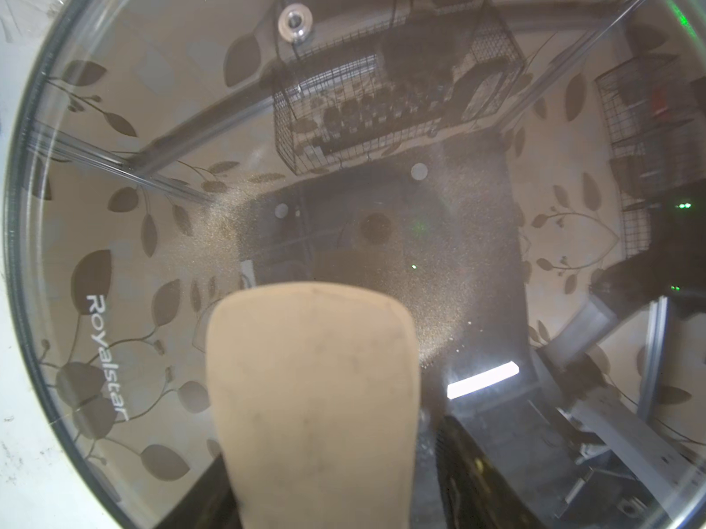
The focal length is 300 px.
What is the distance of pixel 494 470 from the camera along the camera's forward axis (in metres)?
0.069

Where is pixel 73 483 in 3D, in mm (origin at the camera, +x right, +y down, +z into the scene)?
(-269, 197, 285)

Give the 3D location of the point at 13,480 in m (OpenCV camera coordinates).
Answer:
(-0.335, 0.199, 0.293)

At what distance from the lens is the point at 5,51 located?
20.8 centimetres

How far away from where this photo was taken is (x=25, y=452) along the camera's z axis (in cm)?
28.4

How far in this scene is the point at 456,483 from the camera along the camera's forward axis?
0.068m

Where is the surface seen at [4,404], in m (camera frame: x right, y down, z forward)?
(-0.325, 0.122, 0.276)

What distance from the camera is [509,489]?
64mm

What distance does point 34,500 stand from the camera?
0.964 ft

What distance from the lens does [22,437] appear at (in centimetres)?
28.2

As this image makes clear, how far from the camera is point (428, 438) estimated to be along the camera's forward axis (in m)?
0.098

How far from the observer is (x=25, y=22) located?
20.0 cm
